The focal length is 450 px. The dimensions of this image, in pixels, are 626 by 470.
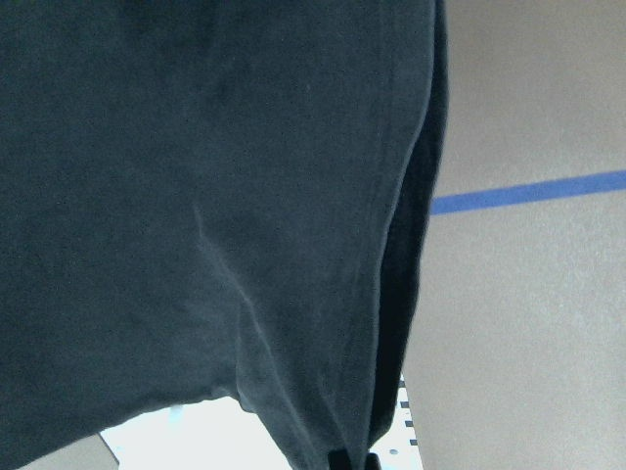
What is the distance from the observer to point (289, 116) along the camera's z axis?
197 millimetres

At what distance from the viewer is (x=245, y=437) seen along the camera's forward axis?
356 millimetres

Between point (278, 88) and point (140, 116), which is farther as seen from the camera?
point (140, 116)

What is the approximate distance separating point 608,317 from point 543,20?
16.6cm

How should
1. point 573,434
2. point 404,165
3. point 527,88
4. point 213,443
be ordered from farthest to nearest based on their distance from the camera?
point 213,443
point 573,434
point 527,88
point 404,165

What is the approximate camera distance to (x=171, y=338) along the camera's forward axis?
0.855 feet

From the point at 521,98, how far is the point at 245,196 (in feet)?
0.445

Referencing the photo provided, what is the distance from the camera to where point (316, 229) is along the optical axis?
0.197 m

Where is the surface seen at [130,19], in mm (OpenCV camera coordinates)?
(-84, -98, 207)

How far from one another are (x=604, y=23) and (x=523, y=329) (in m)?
0.164

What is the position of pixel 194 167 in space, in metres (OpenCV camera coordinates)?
(-0.059, -0.032, 0.221)

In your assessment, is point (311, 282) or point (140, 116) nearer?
point (311, 282)

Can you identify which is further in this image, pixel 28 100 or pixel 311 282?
pixel 28 100

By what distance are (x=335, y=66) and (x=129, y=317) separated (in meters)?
0.175

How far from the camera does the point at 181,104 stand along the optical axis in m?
0.213

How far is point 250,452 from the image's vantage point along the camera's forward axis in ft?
1.197

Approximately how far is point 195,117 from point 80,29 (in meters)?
0.068

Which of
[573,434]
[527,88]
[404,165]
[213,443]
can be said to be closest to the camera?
[404,165]

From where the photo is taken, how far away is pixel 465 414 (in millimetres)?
306

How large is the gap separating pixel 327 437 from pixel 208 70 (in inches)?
6.26

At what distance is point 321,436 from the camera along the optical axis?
6.06 inches

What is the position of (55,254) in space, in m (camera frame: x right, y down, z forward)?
(-0.135, 0.011, 0.236)

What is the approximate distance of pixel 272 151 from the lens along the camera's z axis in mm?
202
